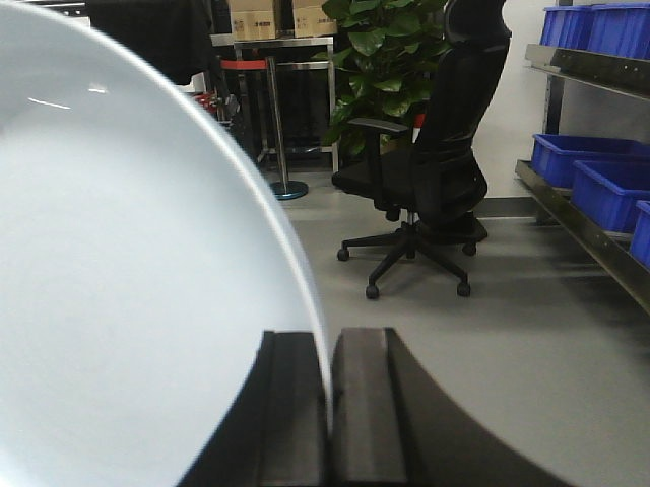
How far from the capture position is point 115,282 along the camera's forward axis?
0.152 metres

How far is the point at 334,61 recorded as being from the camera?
3072 mm

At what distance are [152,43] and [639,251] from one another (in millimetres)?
1949

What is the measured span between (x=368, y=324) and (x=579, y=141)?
1.408m

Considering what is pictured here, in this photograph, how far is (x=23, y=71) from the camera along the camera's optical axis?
135mm

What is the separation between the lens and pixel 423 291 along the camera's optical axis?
6.943 ft

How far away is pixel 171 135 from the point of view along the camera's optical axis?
5.13 inches

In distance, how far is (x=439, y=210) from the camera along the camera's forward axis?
1943mm

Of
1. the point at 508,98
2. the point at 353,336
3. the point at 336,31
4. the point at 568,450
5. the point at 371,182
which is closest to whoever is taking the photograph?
the point at 353,336

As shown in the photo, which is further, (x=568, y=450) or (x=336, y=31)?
(x=336, y=31)

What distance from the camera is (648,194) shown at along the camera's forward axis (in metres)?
1.666

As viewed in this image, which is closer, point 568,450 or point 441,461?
point 441,461

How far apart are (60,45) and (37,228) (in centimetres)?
6.0

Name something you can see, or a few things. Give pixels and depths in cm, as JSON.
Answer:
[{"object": "white plate", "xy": [122, 283], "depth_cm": 15.1}]

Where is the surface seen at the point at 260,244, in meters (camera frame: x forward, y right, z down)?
(0.132, -0.017, 0.005)

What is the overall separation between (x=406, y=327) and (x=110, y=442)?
1.784 meters

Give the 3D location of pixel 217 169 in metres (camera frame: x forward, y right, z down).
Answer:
(0.128, -0.027, -0.014)

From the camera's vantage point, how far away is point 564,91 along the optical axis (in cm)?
256.5
